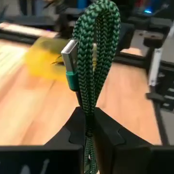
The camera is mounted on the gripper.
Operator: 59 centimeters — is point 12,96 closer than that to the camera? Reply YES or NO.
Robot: YES.
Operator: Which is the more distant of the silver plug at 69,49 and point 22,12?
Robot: Point 22,12.
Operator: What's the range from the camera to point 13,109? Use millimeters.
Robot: 412 millimeters.
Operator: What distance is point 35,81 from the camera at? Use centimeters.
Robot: 51.3 centimeters.
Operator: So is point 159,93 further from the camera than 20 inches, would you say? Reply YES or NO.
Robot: YES.
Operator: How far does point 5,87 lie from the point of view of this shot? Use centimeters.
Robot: 47.0 centimeters.
